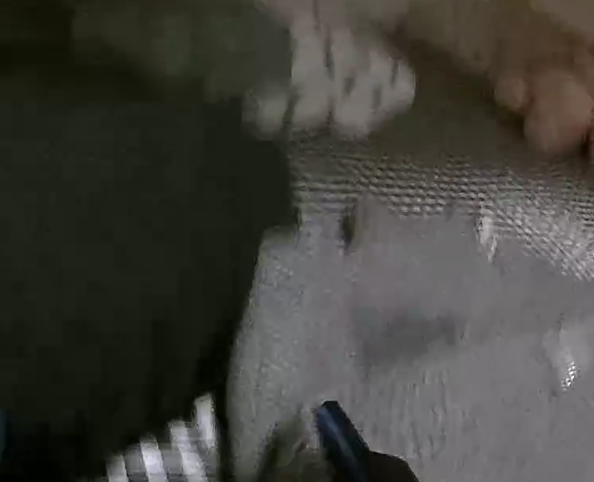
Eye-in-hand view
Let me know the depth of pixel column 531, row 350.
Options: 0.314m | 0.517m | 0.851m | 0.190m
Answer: 0.314m
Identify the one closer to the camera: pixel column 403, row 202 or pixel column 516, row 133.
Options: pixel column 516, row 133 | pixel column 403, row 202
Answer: pixel column 403, row 202
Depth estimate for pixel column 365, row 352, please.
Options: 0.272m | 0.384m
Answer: 0.272m
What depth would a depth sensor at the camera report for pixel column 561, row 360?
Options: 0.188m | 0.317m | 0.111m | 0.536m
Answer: 0.317m
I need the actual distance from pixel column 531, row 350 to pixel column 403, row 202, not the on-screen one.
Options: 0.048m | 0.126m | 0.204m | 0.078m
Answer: 0.204m
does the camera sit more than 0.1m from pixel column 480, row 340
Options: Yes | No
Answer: Yes
